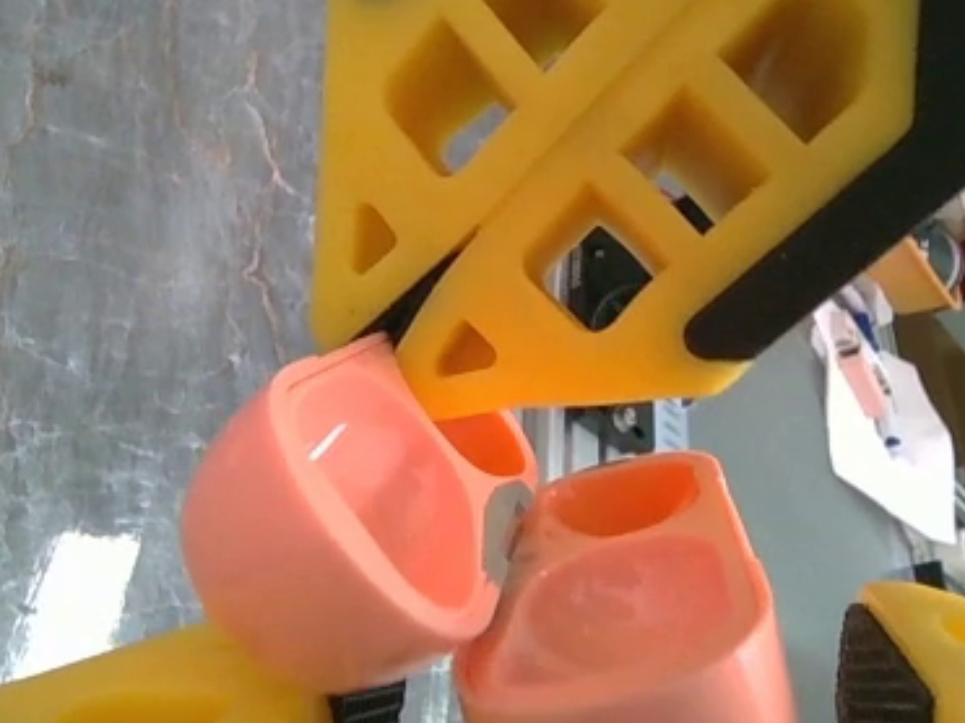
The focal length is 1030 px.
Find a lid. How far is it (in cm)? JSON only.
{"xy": [339, 524], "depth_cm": 6.1}
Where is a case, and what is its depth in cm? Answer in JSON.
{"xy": [633, 693], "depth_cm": 5.9}
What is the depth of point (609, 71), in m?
0.082
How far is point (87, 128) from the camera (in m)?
0.334
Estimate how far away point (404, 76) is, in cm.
8.9
